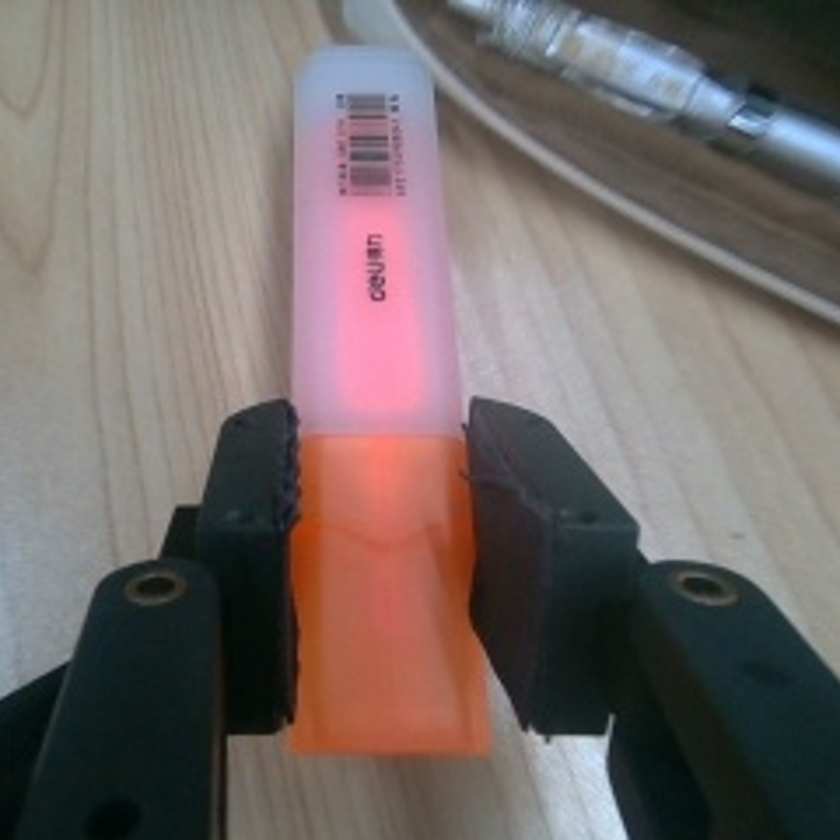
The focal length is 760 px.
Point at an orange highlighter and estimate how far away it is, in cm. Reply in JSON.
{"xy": [383, 537], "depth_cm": 8.3}
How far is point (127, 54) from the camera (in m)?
0.164
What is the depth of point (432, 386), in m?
0.093
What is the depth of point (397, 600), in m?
0.079
